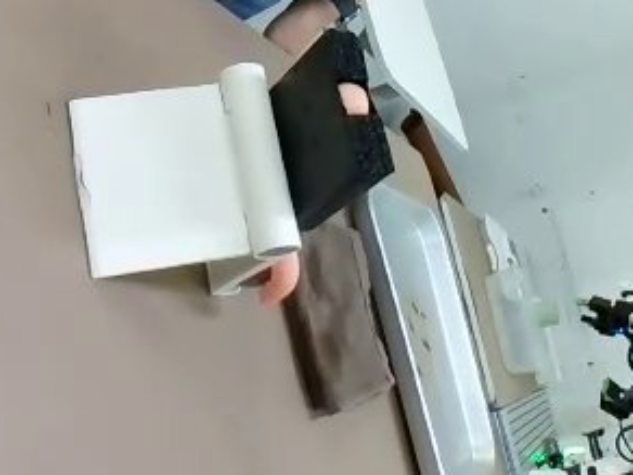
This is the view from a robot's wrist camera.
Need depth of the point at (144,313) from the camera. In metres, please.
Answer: 0.431 metres
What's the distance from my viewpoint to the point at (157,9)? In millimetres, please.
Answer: 557 millimetres
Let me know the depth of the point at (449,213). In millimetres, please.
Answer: 2257 millimetres
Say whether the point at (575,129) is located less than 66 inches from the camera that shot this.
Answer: no
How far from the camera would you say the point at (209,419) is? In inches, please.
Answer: 18.1 inches
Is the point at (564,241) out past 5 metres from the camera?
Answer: no
